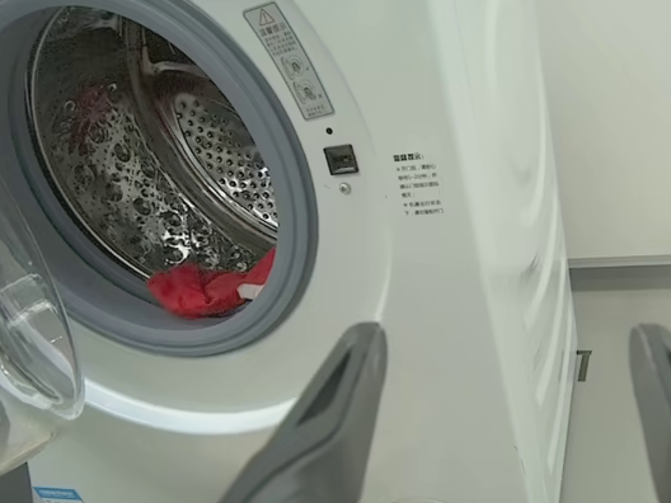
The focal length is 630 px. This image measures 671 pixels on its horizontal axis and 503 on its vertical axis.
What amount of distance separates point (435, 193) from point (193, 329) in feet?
0.917

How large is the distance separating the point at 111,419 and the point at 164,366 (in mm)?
90

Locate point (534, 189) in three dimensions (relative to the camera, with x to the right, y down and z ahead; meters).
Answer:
(0.206, -0.068, 0.644)

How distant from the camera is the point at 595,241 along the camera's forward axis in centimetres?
99.7

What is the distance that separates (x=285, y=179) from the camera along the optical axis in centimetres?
49.4

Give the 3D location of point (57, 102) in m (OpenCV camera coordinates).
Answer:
(-0.264, -0.142, 0.701)

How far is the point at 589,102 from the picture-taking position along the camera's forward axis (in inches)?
35.94

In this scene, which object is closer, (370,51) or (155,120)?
(370,51)

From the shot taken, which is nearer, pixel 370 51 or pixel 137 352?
pixel 370 51

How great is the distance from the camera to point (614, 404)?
31.10 inches

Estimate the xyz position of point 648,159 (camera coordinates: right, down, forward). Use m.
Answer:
(0.475, -0.149, 0.908)

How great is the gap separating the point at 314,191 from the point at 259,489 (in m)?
0.423

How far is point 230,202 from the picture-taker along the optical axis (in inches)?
30.88

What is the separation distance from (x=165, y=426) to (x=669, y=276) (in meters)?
0.888

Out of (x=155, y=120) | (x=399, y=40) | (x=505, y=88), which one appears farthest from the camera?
(x=155, y=120)

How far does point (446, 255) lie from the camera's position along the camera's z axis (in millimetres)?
455

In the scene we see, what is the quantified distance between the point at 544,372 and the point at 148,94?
1.769 ft

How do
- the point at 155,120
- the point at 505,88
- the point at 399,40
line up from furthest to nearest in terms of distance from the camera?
the point at 155,120 > the point at 505,88 > the point at 399,40

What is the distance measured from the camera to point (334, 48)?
42.5 centimetres

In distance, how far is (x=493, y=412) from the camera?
0.497m

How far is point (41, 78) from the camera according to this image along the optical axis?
26.41 inches

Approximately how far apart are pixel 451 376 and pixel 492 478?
11.4 cm

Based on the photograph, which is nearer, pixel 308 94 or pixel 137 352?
pixel 308 94
